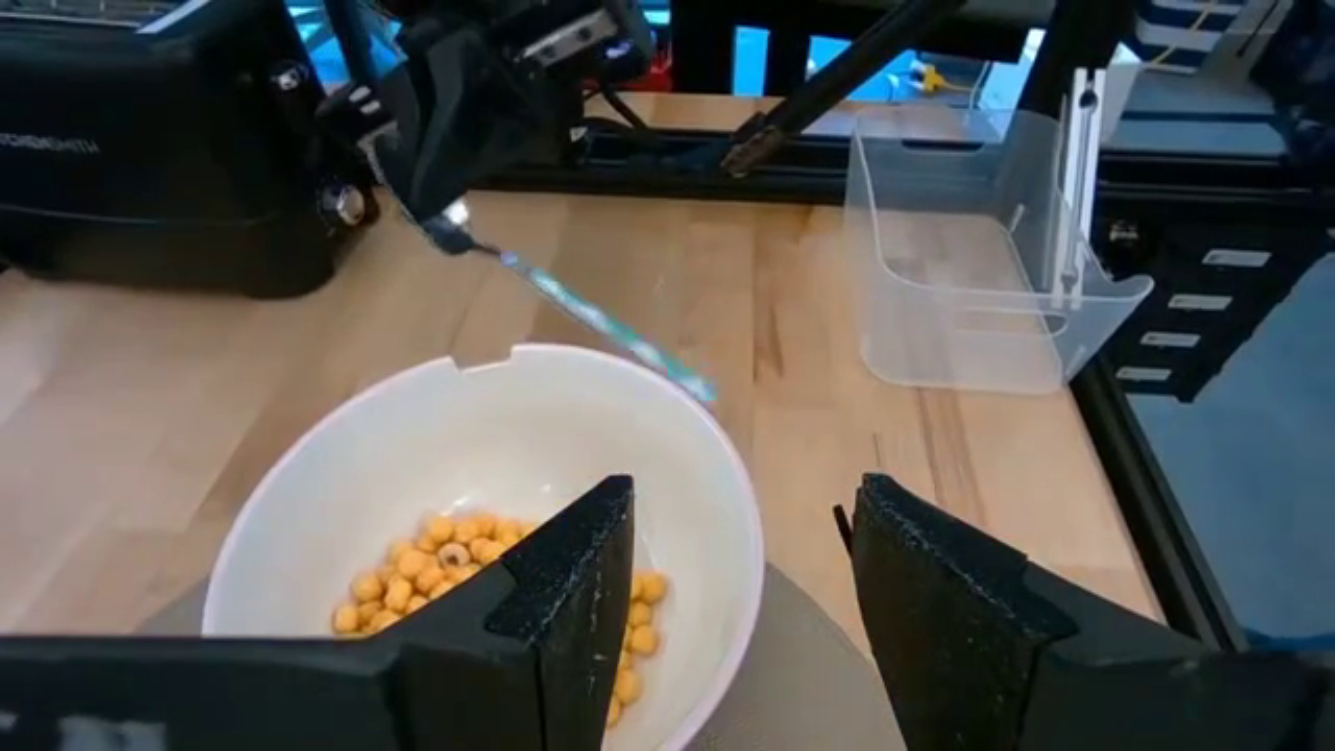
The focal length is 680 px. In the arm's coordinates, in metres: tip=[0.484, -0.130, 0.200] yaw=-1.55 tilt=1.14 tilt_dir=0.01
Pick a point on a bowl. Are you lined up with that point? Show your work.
Bowl: at (497, 437)
Spot straight below the gripper: (703, 731)
Error right in the picture ≈ -0.086 m
Error up in the picture ≈ 0.133 m
Picture right, in the arm's axes = (cos(yaw), sin(yaw)) = (cos(-1.55), sin(-1.55)) = (0.021, -1.000)
Picture up, in the arm's axes = (-sin(yaw), cos(yaw)) = (1.000, 0.021)
Move = error right * picture right + error up * picture up = -0.086 * (0.021, -1.000) + 0.133 * (1.000, 0.021) = (0.131, 0.089) m
New position = tip + move = (0.484, -0.130) + (0.131, 0.089) = (0.615, -0.041) m
Distance to move = sqrt(0.131^2 + 0.089^2) = 0.158 m
Lined up (within 0.02 m)? 0.158 >= 0.02, so no
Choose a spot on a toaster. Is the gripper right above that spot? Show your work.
Toaster: at (178, 184)
Spot straight below the gripper: (703, 731)
Error right in the picture ≈ -0.298 m
Error up in the picture ≈ 0.293 m
Picture right, in the arm's axes = (cos(yaw), sin(yaw)) = (cos(-1.55), sin(-1.55)) = (0.021, -1.000)
Picture up, in the arm's axes = (-sin(yaw), cos(yaw)) = (1.000, 0.021)
Move = error right * picture right + error up * picture up = -0.298 * (0.021, -1.000) + 0.293 * (1.000, 0.021) = (0.287, 0.304) m
New position = tip + move = (0.484, -0.130) + (0.287, 0.304) = (0.771, 0.174) m
Distance to move = sqrt(0.287^2 + 0.304^2) = 0.418 m
Lined up (within 0.02 m)? 0.418 >= 0.02, so no
